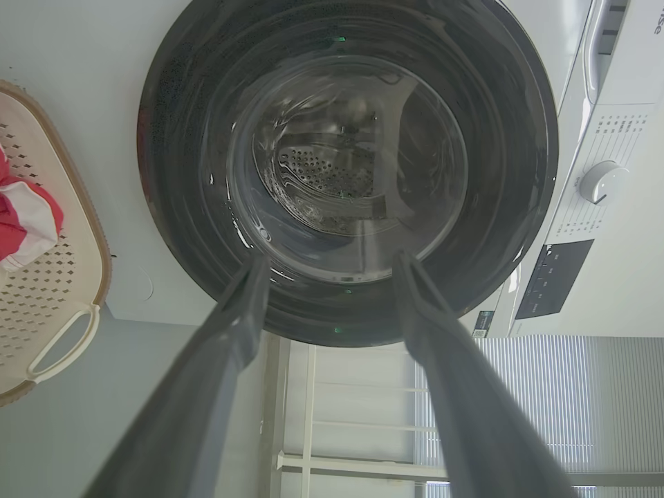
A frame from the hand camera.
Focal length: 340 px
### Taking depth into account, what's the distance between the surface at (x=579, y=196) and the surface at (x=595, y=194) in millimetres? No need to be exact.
Roughly 25 mm.

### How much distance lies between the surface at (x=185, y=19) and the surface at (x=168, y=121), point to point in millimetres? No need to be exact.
Roughly 108 mm.

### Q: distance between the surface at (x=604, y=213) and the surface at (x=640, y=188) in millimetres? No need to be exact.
Roughly 56 mm.

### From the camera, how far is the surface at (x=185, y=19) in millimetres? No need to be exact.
Roughly 331 mm.

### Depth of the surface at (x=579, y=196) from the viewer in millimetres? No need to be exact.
Roughly 444 mm.

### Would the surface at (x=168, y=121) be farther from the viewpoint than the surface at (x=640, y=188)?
No.

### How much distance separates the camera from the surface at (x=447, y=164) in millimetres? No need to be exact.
Roughly 421 mm.

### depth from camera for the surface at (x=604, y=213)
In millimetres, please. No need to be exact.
Roughly 469 mm.

